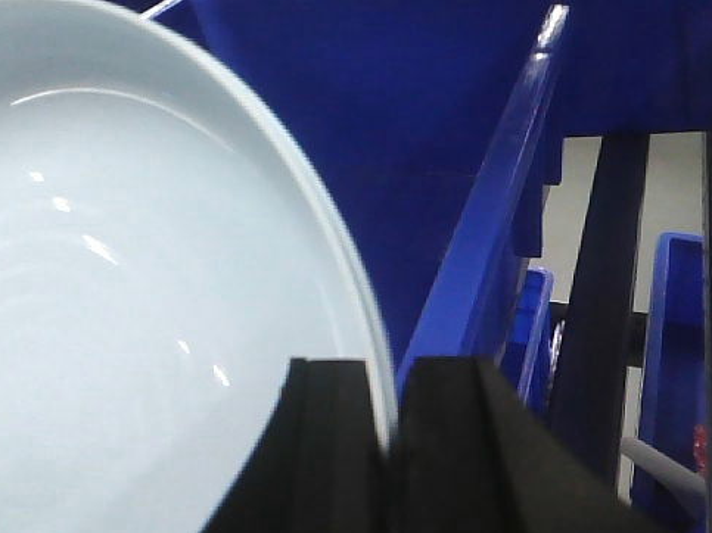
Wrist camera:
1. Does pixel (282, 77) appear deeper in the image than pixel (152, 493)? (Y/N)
Y
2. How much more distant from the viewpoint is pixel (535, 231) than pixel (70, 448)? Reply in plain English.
352 mm behind.
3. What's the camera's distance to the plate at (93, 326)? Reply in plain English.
Looks like 179 mm.
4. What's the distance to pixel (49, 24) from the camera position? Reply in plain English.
155 mm.
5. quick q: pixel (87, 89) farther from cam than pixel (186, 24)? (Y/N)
N
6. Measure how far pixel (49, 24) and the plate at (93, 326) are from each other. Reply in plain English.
Best guess: 70 mm.
